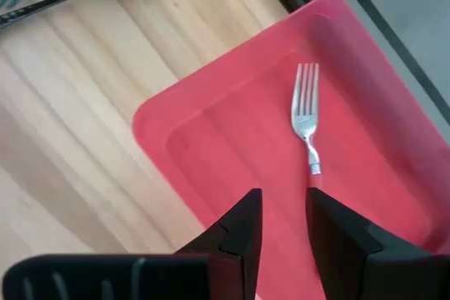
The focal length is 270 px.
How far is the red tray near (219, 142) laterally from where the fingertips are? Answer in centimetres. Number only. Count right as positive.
-4.7
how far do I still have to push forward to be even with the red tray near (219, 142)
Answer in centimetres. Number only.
12.7
